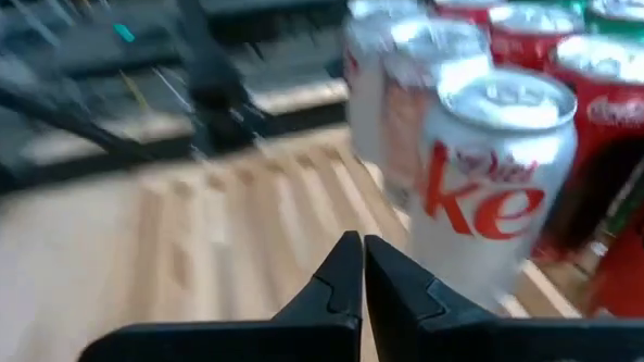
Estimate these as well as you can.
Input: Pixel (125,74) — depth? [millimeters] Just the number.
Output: 907
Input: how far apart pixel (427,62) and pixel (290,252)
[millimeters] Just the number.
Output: 149
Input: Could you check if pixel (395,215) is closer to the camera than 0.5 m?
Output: Yes.
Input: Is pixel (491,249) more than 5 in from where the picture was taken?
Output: Yes.
